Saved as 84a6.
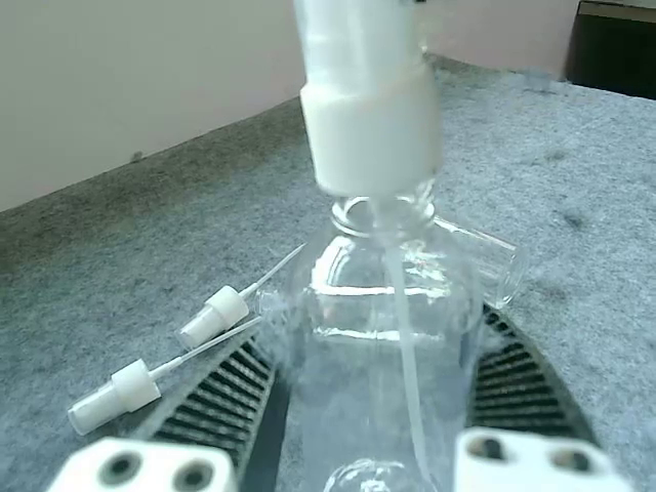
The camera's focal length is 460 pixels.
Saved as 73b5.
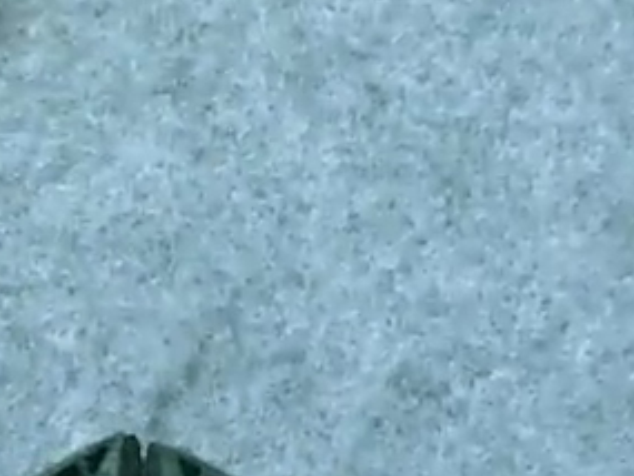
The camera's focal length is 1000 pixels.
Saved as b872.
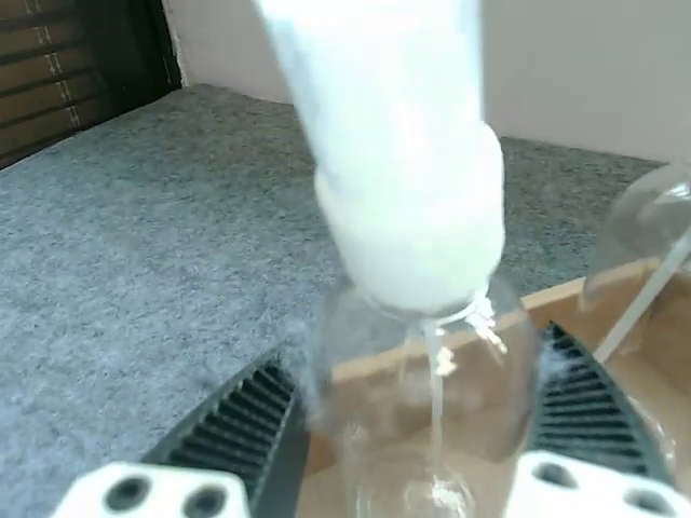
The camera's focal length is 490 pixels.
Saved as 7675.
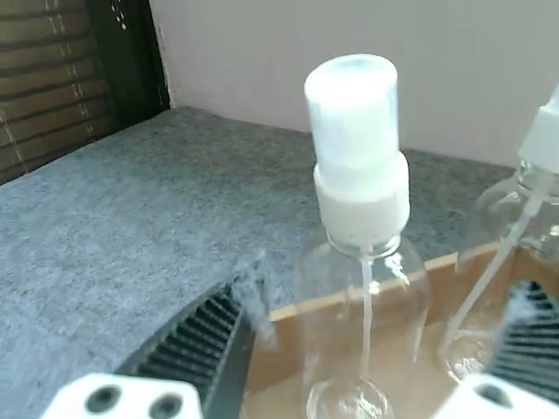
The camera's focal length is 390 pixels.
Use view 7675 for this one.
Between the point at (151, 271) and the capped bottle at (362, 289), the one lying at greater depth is the point at (151, 271).
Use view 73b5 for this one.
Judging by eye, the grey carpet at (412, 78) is 7.6 inches from the camera.
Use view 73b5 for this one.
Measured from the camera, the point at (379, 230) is 7.0 inches away.
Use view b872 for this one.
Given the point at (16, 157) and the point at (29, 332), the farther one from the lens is the point at (16, 157).
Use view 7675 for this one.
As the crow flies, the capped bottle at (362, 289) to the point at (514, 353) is 1.7 inches.
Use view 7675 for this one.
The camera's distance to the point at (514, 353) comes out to 3.2 inches.
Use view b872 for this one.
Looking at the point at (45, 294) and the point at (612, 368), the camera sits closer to the point at (612, 368).
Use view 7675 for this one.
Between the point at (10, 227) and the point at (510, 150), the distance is 16.0 inches.
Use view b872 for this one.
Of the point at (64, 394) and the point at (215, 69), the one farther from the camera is the point at (215, 69).
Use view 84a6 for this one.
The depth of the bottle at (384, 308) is 3.8 inches.
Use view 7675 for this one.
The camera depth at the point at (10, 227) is 12.1 inches.
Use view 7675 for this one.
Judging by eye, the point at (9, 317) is 9.1 inches from the camera.
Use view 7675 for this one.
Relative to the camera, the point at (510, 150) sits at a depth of 12.9 inches.
